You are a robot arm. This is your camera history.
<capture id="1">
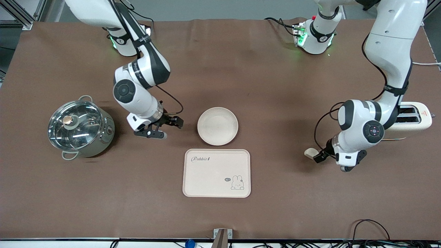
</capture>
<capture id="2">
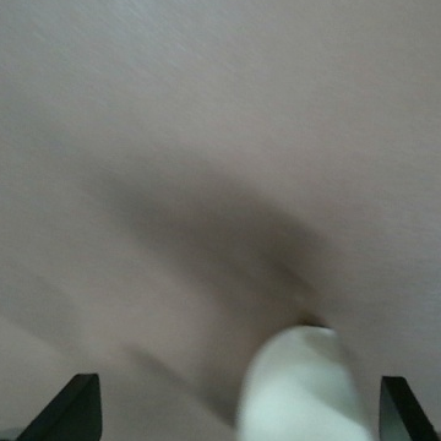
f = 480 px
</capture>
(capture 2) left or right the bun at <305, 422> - right
